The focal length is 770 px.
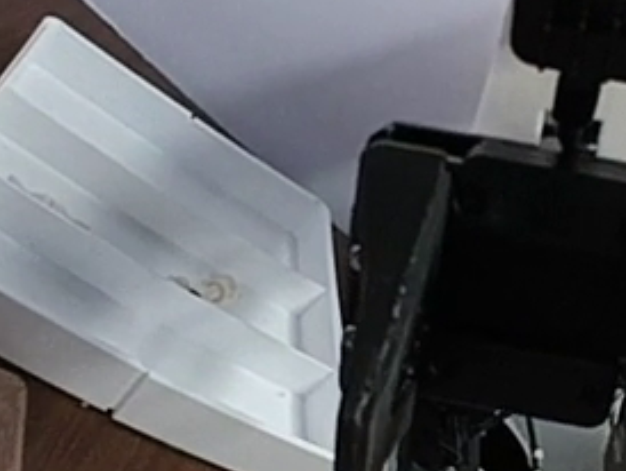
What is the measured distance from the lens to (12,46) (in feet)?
1.810

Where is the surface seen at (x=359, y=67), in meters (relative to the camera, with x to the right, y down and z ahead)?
(0.043, -0.159, 0.720)

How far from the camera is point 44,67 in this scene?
21.65 inches

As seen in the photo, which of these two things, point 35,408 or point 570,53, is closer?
point 570,53

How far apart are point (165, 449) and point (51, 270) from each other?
0.116m

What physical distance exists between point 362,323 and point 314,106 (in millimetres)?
623

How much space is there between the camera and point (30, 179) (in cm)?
46.5

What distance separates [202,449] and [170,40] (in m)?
0.468

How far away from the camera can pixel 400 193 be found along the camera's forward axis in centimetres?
16.3

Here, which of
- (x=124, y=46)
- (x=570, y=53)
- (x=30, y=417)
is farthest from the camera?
(x=124, y=46)

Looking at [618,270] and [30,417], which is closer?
[618,270]

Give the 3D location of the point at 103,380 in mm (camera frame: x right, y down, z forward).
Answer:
(-104, 71, 369)

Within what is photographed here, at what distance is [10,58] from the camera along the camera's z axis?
1.770ft

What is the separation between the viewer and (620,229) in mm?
168

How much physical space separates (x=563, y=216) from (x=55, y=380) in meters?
0.282

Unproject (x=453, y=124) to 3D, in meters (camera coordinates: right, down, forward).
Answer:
(0.134, -0.106, 0.724)

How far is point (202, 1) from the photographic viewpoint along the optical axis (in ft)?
2.376

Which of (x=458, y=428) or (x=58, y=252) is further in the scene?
(x=458, y=428)

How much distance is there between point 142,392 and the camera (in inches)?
14.72

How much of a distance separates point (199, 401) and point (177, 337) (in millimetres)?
82

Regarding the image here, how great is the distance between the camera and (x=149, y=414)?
38.4 centimetres

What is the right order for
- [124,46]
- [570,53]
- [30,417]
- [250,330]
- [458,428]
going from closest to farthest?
1. [570,53]
2. [30,417]
3. [250,330]
4. [458,428]
5. [124,46]

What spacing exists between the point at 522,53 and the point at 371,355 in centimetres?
7.9
